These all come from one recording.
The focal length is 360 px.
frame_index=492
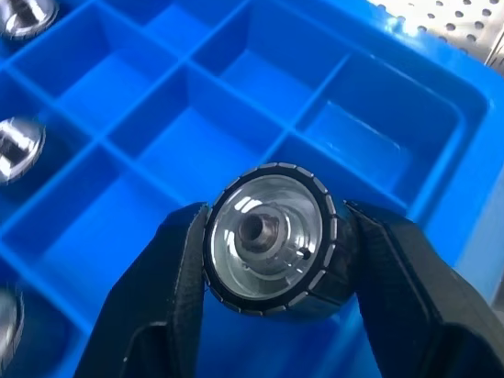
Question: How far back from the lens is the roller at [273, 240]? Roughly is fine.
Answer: Its depth is about 91 millimetres.

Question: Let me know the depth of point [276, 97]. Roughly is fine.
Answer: That's 186 millimetres.

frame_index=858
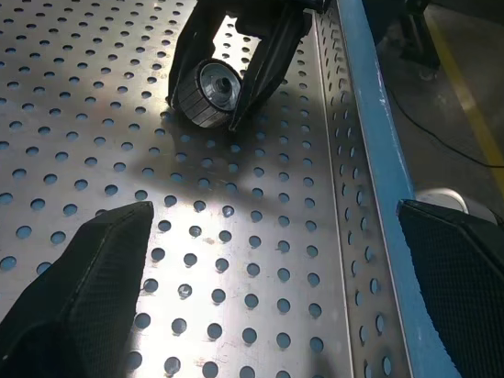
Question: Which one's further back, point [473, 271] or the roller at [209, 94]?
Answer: The roller at [209, 94] is the more distant one.

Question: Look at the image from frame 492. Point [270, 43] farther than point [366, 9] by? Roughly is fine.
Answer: My estimate is 32 millimetres.

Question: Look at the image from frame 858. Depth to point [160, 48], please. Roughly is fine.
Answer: About 255 millimetres from the camera.

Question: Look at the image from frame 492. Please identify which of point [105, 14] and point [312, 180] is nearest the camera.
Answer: Looks like point [312, 180].

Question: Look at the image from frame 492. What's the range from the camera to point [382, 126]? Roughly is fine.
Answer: 178 millimetres.

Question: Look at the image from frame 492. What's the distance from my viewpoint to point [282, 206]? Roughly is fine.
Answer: It's about 96 millimetres away.

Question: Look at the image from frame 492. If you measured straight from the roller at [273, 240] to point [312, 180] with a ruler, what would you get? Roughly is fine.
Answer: They're about 19 millimetres apart.

